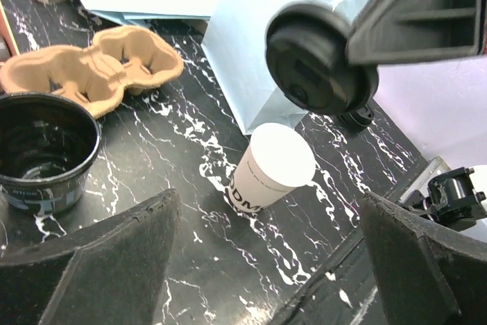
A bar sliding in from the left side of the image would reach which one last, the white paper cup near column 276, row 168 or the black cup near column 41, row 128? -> The white paper cup.
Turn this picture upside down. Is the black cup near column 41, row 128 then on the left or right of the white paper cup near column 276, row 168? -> Right.
